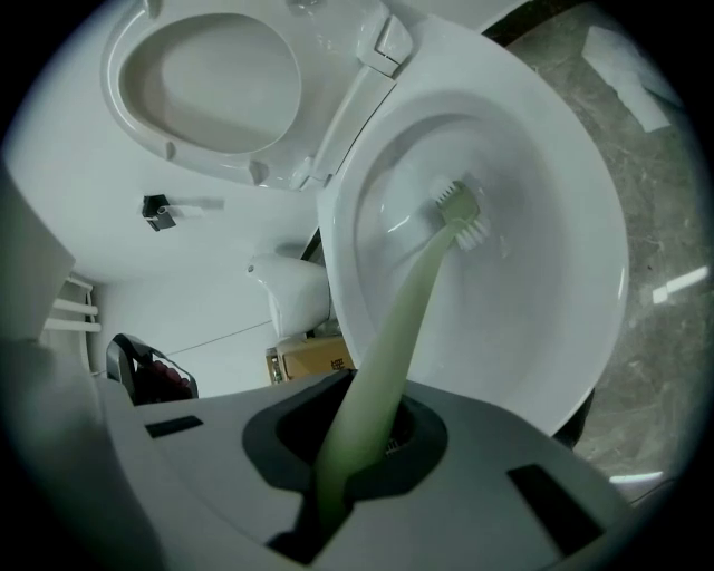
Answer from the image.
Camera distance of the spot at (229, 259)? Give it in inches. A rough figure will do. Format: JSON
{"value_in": 50}

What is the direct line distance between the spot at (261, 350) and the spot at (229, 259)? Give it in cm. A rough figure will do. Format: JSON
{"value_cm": 95}

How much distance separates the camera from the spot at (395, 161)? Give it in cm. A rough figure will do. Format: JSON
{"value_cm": 25}

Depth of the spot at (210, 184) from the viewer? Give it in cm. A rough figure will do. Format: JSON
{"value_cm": 57}

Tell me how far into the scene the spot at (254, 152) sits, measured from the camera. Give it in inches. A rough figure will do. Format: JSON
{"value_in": 8}

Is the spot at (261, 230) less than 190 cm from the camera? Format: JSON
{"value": true}

